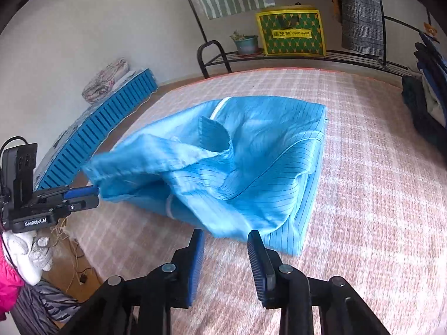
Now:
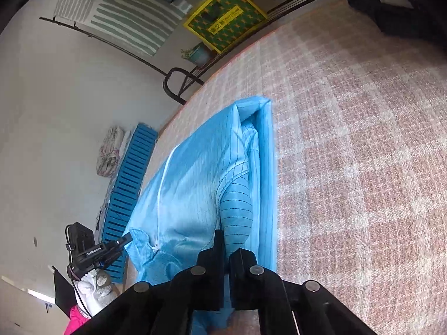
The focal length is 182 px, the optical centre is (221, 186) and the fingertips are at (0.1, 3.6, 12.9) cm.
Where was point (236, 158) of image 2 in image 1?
[320, 130]
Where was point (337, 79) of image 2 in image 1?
[373, 134]
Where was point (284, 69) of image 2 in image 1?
[337, 104]
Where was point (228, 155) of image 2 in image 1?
[315, 125]
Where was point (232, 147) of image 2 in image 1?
[319, 123]
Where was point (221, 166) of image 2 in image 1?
[308, 127]
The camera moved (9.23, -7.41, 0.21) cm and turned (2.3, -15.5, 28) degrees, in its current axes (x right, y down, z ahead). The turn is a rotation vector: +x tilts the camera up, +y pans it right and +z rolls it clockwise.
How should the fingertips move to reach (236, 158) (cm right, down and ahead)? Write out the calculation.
Same point in image 1: (320, 130)
Lens distortion: too large to triangulate
Depth by eye ~ 14.1 cm
Right of the camera = (x - centre x) * depth / focal length = (236 - 221) * 14.1 / 182 = 1.2 cm
Down from the camera = (y - centre y) * depth / focal length = (158 - 186) * 14.1 / 182 = -2.2 cm
Offset = (right, down, depth) - fingertips = (1.2, -2.2, 14.1) - (0.1, 3.6, 12.9) = (1.1, -5.8, 1.2) cm
Would closing now pinch that exact spot? no
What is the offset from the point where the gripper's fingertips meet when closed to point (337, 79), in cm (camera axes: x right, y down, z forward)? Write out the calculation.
Same point in image 1: (373, 134)
Lens distortion: too large to triangulate
Depth by eye ~ 14.2 cm
Right of the camera ~ 12.6 cm
Down from the camera ~ -11.7 cm
Offset = (right, down, depth) - fingertips = (12.6, -11.7, 14.2) - (0.1, 3.6, 12.9) = (12.5, -15.3, 1.3) cm
Would closing now pinch that exact spot? no
